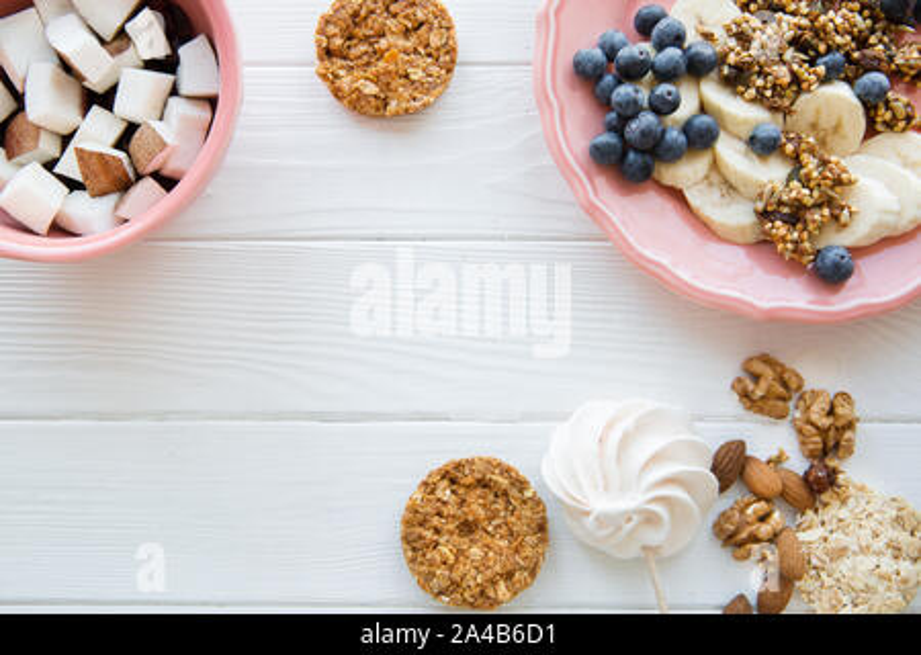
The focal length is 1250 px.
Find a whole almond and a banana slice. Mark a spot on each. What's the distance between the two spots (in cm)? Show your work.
Whole almond: at (791, 555), depth ≈ 51.8 cm
Banana slice: at (733, 109), depth ≈ 50.4 cm
Gap across the image ≈ 18.5 cm
Depth gap = 51.8 - 50.4 = 1.4 cm
Straight-line distance = √(gap across the image² + depth gap²) = √(18.5² + 1.4²) = 18.6 cm
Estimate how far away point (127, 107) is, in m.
0.496
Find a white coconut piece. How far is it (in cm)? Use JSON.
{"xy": [187, 134], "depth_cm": 49.4}
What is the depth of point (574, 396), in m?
0.536
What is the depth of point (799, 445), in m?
0.533
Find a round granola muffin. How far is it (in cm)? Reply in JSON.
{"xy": [475, 533], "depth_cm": 52.7}
